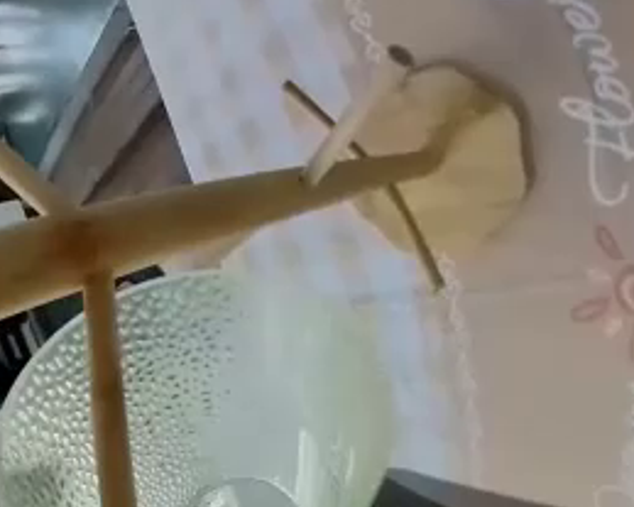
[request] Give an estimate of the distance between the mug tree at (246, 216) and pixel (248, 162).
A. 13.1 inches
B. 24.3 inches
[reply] A
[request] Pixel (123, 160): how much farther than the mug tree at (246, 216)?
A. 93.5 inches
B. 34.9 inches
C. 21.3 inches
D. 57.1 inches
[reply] D
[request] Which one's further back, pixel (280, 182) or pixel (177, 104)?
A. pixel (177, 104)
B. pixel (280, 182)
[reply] A
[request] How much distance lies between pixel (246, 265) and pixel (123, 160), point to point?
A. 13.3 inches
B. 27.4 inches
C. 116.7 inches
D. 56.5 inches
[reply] D
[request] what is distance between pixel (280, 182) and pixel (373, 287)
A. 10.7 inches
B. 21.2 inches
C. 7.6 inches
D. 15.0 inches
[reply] A
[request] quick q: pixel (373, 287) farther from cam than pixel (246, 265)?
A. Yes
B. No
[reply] B
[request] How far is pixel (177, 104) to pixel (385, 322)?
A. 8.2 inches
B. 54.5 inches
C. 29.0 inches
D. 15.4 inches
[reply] D
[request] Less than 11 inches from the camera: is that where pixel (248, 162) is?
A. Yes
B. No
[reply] B
